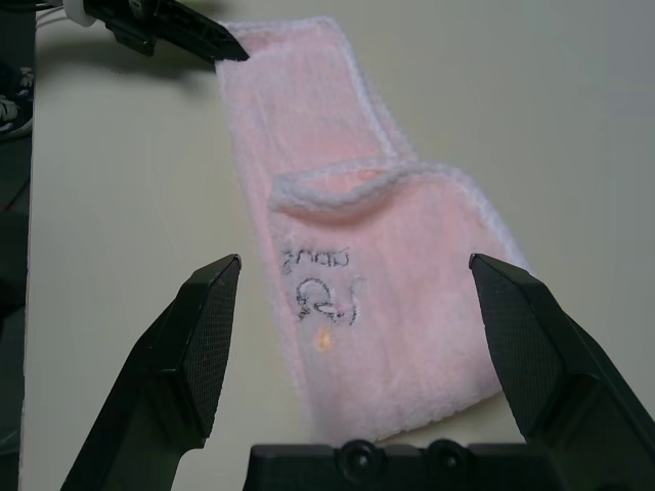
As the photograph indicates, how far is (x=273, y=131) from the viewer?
305mm

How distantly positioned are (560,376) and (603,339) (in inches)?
7.63

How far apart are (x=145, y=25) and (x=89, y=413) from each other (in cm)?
27.9

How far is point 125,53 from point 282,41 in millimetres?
140

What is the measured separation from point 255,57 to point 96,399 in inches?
11.15

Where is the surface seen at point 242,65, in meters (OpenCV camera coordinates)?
(-0.067, -0.151, 0.338)

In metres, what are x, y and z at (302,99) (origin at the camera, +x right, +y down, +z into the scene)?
(-0.016, -0.116, 0.320)

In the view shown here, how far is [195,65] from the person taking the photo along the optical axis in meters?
0.349

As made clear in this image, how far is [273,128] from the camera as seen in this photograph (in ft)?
1.006

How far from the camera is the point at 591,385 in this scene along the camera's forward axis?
7.3cm

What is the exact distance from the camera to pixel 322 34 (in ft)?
1.158

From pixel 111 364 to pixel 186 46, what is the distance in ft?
0.825

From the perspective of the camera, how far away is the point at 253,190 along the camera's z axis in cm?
29.0

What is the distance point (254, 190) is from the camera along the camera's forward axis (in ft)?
0.950

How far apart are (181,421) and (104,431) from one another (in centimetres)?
1.9

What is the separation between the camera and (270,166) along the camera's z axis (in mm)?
293

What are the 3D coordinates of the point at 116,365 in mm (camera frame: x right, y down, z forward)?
(-123, 72, 239)

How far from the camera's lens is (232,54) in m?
0.336
